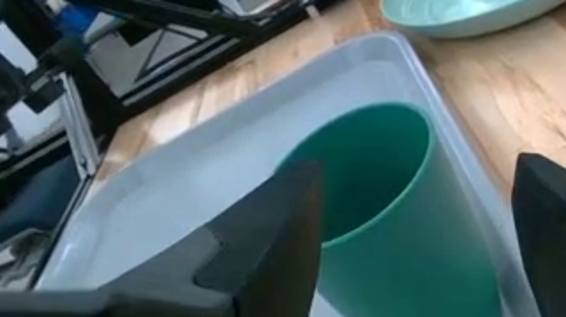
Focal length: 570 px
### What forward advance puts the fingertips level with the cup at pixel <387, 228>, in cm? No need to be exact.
Around 7 centimetres

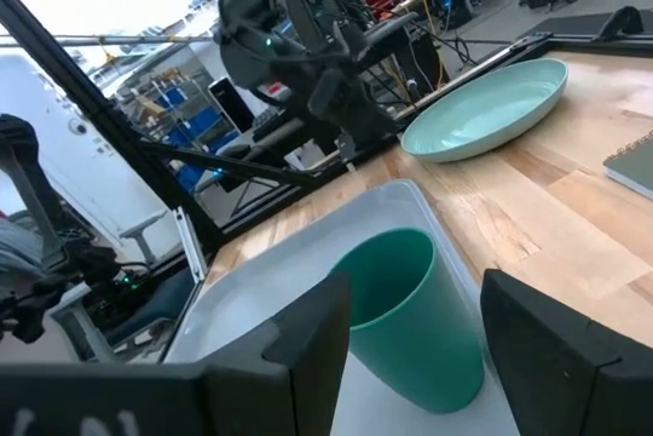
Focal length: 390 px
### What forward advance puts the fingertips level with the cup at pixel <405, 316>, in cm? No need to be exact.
Around 8 centimetres

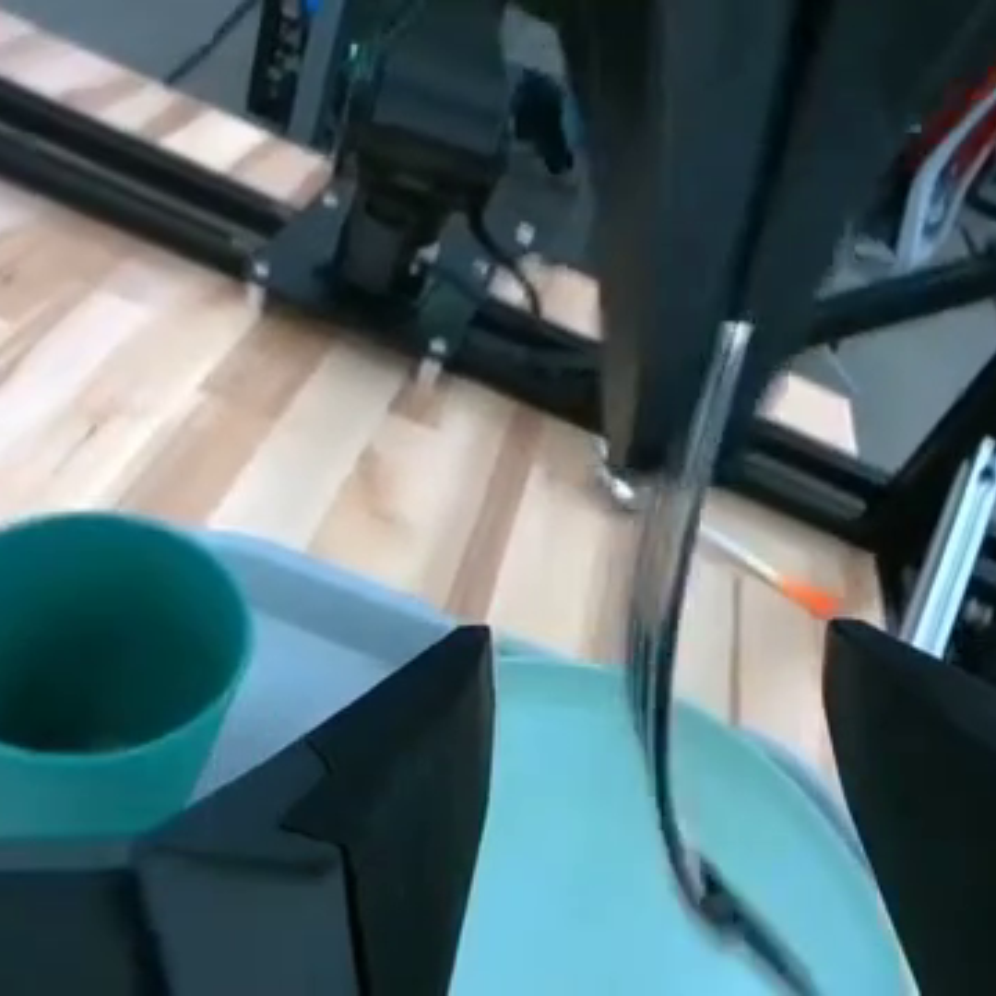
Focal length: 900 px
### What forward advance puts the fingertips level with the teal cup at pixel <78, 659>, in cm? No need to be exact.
Around 15 centimetres

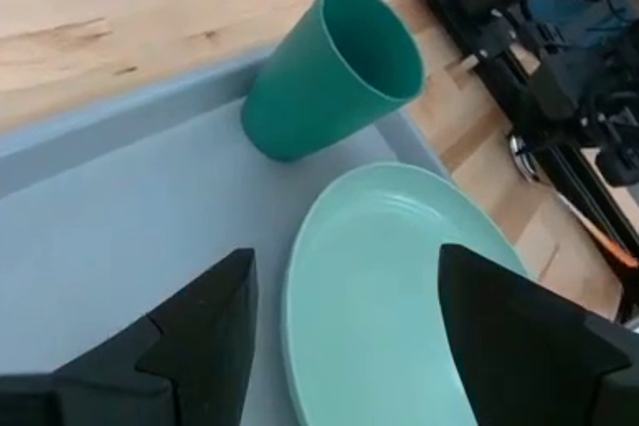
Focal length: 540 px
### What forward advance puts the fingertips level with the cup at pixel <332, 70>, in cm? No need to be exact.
Around 20 centimetres

